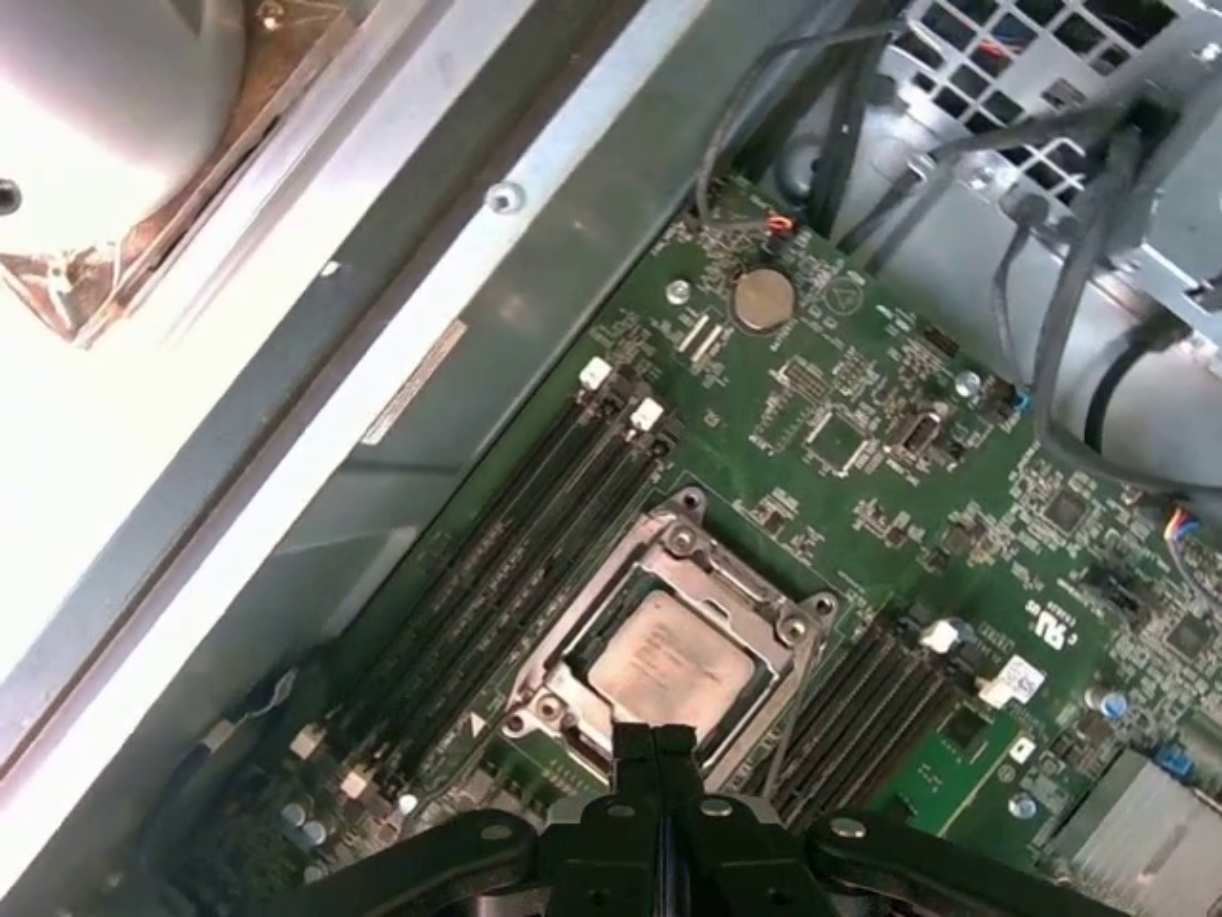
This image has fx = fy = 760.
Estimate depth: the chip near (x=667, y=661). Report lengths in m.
0.243 m
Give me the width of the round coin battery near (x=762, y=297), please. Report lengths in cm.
2.1 cm
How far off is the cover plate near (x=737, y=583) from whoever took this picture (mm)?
245 mm
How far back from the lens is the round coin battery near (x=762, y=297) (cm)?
24.6 cm
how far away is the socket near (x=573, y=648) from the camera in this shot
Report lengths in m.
0.248 m
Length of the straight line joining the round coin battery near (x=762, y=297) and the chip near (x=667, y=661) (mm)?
122 mm
